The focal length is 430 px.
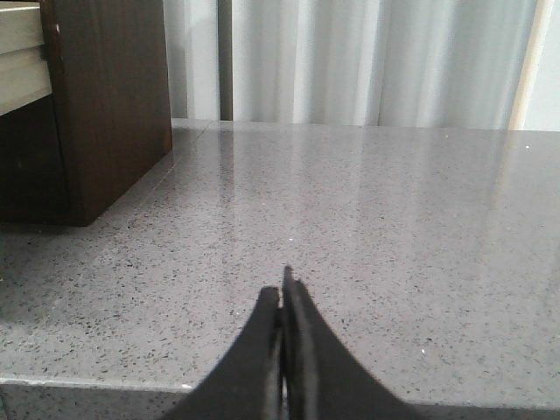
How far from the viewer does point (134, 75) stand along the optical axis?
458mm

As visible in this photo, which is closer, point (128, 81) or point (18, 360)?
point (18, 360)

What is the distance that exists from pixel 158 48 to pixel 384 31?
0.40 meters

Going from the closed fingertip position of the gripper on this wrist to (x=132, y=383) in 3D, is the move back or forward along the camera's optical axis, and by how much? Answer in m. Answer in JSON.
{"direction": "forward", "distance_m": 0.105}

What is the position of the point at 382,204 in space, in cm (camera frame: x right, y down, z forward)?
(11.0, 0.5, 44.9)

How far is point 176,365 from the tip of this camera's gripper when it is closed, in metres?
0.14

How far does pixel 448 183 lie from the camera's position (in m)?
0.52

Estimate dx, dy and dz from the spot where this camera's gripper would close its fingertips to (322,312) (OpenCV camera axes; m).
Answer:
(0.026, 0.041, 0.162)

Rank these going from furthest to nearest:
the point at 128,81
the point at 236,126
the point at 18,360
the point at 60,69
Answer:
the point at 236,126 > the point at 128,81 > the point at 60,69 > the point at 18,360

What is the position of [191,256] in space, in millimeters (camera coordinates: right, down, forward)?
(-68, 45, 338)

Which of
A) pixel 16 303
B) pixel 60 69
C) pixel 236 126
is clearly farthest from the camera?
pixel 236 126

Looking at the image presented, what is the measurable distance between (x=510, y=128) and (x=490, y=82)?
9.4 cm

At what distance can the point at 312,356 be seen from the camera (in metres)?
0.08

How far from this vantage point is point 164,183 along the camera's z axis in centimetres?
48.2

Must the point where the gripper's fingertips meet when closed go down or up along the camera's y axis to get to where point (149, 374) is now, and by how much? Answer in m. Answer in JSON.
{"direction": "down", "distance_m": 0.059}

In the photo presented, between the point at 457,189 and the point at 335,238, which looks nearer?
the point at 335,238

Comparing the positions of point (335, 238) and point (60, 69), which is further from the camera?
point (335, 238)

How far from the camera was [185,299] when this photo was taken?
287mm

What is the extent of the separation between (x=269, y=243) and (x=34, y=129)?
207 millimetres

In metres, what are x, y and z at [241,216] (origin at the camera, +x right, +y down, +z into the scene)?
(-0.034, 0.016, 0.410)

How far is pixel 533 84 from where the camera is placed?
74.5 cm

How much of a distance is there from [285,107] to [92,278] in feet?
1.81

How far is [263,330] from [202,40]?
0.73m

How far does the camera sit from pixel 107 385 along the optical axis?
0.22 m

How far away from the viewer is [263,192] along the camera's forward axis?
466mm

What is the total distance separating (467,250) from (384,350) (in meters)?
0.15

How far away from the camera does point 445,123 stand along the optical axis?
0.80 meters
